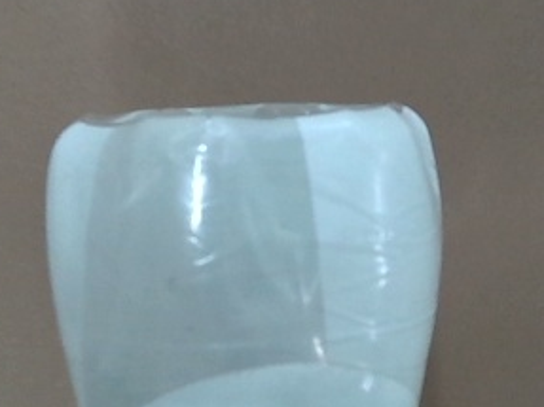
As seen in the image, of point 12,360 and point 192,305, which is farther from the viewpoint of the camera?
point 12,360

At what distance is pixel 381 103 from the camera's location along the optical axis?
22.2 cm

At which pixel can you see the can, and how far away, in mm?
(245, 300), 108 mm

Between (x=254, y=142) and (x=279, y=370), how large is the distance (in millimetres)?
33

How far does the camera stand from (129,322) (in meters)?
0.110

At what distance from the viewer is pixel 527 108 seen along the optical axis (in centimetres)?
22.2

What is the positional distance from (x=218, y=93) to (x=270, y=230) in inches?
4.76

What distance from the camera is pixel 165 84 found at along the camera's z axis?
0.726 feet

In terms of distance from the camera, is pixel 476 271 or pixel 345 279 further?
pixel 476 271

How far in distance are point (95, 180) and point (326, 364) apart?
4.4 centimetres

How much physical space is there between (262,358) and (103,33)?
5.56 inches

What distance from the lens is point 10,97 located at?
0.222 meters

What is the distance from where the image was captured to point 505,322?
23.3 cm

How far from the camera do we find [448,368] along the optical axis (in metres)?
0.236

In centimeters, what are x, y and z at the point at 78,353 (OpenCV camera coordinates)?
(-2.9, 2.3, 11.4)

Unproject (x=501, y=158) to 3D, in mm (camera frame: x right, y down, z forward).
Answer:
(71, -14, 225)

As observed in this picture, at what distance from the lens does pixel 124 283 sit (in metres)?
0.109

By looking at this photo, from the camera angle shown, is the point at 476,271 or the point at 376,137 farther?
the point at 476,271
